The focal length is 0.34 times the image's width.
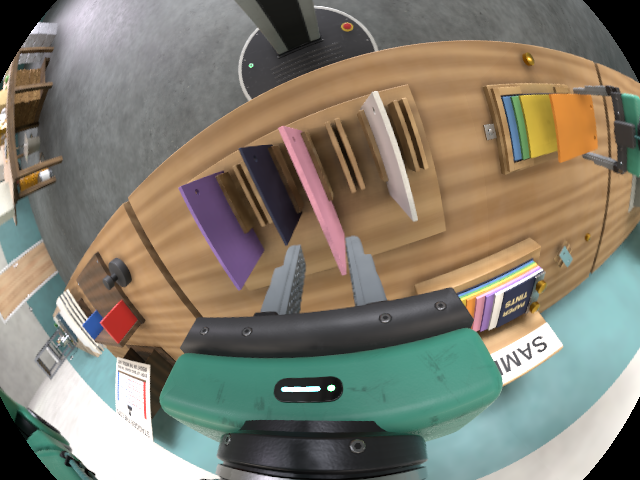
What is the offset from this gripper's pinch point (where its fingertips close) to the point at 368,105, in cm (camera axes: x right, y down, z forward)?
(4.3, -14.0, 1.2)

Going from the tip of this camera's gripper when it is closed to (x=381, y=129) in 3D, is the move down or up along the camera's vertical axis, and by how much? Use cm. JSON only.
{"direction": "up", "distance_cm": 11.0}

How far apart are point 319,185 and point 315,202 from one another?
5.5 centimetres

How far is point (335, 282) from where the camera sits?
36.2 centimetres

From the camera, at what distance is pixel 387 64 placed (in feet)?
0.676

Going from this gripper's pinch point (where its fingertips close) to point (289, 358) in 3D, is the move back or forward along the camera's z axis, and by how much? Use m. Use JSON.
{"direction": "back", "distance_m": 0.104}

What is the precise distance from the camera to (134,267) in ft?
1.326

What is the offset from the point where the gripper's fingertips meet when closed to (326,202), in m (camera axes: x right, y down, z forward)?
(0.004, -0.052, 0.079)

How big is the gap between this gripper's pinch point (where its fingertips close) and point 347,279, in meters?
0.205

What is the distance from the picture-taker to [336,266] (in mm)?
335

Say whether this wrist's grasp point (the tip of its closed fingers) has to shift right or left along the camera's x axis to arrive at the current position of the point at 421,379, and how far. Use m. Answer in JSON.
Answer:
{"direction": "right", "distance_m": 0.023}

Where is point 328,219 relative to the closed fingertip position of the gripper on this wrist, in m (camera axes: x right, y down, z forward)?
(0.005, -0.030, 0.055)

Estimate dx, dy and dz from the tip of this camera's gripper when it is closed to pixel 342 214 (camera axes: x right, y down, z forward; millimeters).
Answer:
(27, -45, 132)

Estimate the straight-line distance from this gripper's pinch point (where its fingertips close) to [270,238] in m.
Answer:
0.177

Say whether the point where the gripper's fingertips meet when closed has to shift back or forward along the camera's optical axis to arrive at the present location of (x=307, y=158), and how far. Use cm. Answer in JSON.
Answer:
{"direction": "forward", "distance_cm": 5.5}

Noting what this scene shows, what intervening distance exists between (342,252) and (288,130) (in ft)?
0.460

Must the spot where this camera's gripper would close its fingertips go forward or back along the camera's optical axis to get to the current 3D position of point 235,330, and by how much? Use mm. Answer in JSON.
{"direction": "back", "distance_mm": 91}

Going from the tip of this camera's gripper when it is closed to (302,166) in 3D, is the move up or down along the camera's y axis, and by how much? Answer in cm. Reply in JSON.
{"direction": "up", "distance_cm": 7.4}

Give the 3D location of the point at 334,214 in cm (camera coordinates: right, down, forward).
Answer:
(1.9, -3.3, 27.5)

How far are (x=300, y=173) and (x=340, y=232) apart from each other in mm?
116
